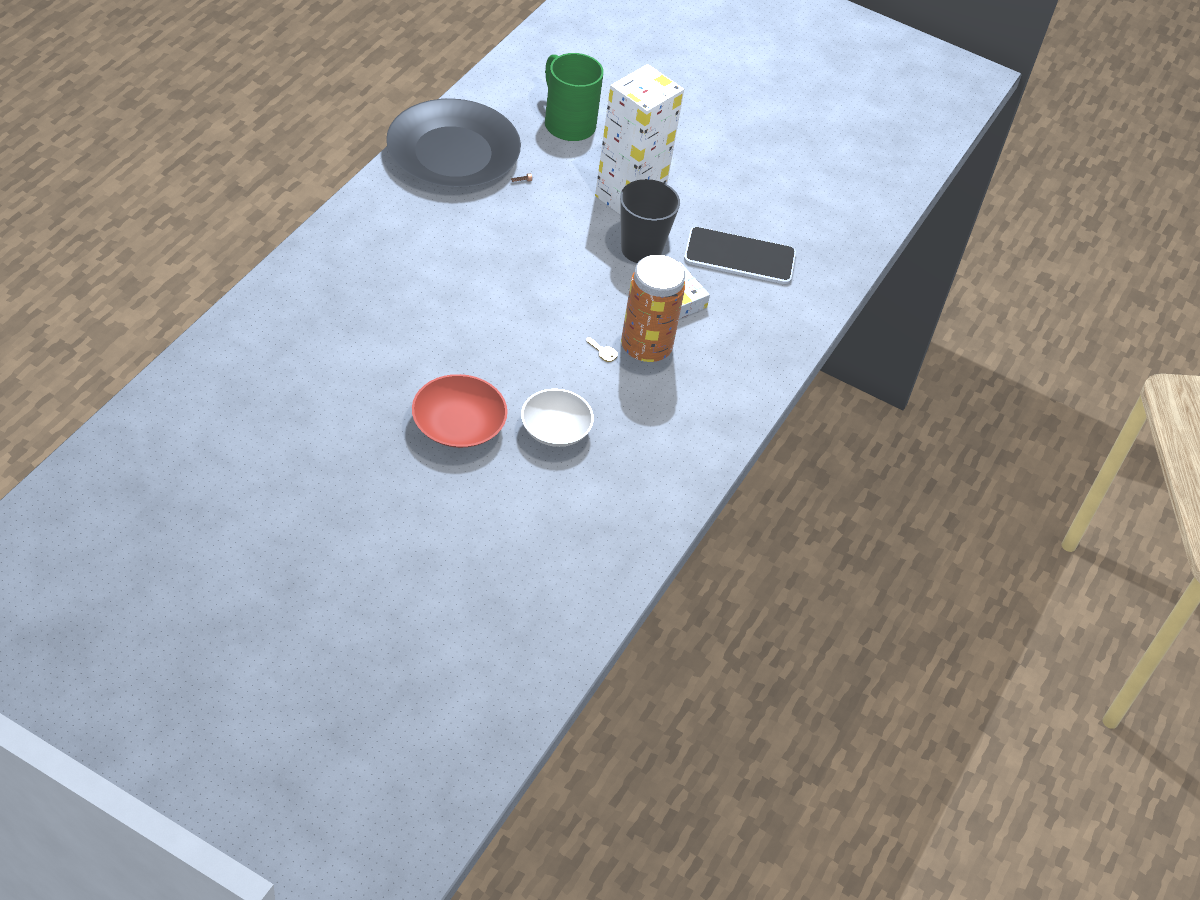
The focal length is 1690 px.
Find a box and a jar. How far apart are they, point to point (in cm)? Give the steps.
Box: pixel (638, 132), depth ≈ 229.5 cm
Jar: pixel (653, 308), depth ≈ 215.7 cm
Offset across the image ≈ 25.1 cm
Depth offset = 229.5 - 215.7 = 13.8 cm
Straight-line distance = √(offset across the image² + depth offset²) = √(25.1² + 13.8²) = 28.6 cm
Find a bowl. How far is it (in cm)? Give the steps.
Pixel: (459, 410)
Edge pixels: (412, 411), (506, 411)
Size in the image = 506 - 412 = 94 px
Real size ≈ 11.8 cm
Depth = focal length · real size / size in the image = 1690 · 11.8 / 94 = 212.1 cm
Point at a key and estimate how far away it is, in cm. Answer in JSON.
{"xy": [604, 351], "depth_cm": 224.1}
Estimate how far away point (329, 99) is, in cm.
378.6
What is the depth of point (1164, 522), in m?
3.253
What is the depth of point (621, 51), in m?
2.661
